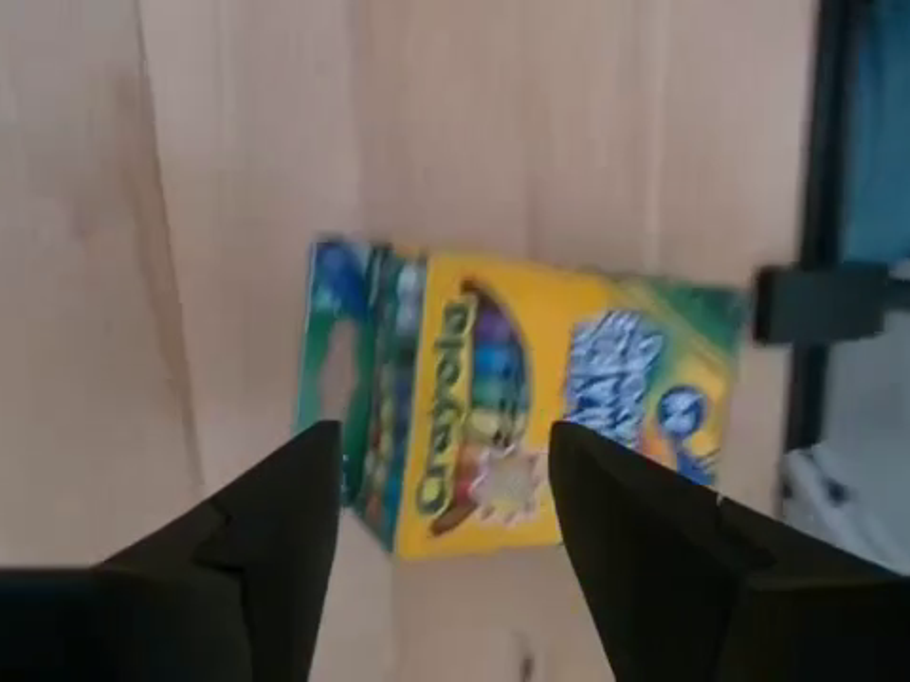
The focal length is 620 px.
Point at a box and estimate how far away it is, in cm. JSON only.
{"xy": [505, 343], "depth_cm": 14.2}
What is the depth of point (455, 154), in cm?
15.5
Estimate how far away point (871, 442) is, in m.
0.23
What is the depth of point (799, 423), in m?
0.21
